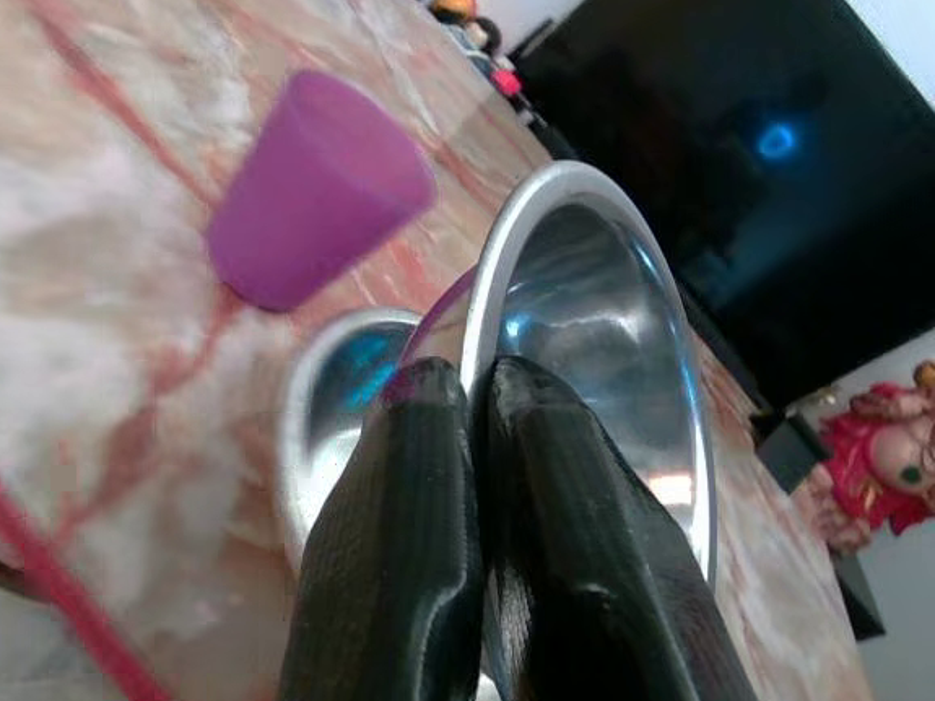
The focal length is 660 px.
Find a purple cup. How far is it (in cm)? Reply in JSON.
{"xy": [334, 176], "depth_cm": 23.4}
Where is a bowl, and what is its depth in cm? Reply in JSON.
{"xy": [571, 293], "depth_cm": 17.7}
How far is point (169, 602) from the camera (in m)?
0.18
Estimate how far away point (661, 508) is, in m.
0.07
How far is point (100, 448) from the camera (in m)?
0.19
